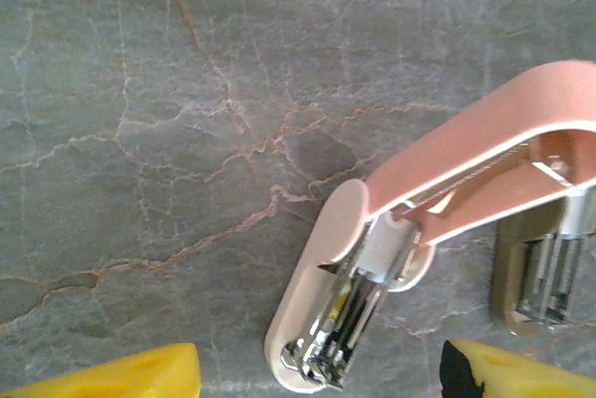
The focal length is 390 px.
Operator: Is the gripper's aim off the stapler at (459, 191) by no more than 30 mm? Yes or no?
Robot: No.
